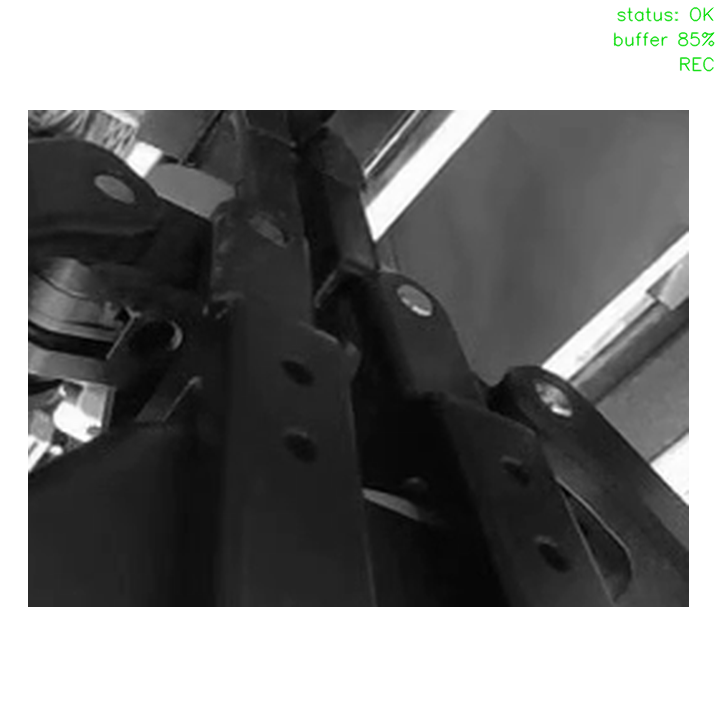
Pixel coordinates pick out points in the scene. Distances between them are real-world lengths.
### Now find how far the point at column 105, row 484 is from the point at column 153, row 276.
3.8 cm

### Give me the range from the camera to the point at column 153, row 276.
11.3 cm

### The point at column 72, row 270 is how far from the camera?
10.5 cm

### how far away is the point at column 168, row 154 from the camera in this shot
15.7 cm

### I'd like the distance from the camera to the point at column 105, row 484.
8.1 cm

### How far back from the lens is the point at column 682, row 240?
17.1 cm

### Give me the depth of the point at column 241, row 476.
7.9 cm

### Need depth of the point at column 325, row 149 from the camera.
15.4 cm

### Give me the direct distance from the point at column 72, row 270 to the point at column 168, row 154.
5.7 cm

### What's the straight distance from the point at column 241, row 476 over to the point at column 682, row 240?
11.5 cm

